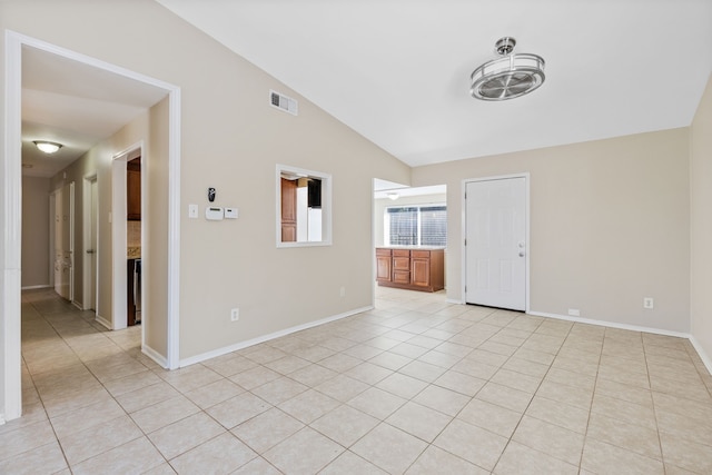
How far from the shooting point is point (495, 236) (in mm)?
5035

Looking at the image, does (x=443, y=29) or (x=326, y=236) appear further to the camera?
(x=326, y=236)

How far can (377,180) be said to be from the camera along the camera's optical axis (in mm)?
5430

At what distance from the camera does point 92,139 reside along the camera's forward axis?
427 cm

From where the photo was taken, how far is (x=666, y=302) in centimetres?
378

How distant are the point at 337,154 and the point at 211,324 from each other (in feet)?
8.82

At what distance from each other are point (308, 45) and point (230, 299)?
2629mm

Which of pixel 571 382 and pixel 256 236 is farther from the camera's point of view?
pixel 256 236

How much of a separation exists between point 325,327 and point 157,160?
104 inches

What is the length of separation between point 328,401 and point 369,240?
298 cm

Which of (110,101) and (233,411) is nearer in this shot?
(233,411)

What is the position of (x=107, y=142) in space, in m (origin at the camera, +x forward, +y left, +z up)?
(4.20, 3.25, 1.24)

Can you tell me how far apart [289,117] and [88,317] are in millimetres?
4048

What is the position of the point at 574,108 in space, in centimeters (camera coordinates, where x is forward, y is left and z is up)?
(362, -246, 145)

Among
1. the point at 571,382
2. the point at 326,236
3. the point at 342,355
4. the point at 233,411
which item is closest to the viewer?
the point at 233,411

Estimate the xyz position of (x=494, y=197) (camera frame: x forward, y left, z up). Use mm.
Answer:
(5039, -2174, 629)

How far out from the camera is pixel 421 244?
8086mm

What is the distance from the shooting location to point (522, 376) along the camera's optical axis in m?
2.72

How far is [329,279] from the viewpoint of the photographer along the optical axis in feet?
14.5

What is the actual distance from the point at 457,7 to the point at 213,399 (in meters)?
3.47

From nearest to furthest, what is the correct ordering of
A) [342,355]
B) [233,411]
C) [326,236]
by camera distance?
[233,411] < [342,355] < [326,236]

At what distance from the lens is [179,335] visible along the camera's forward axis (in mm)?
2914

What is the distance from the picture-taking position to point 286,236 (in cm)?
540
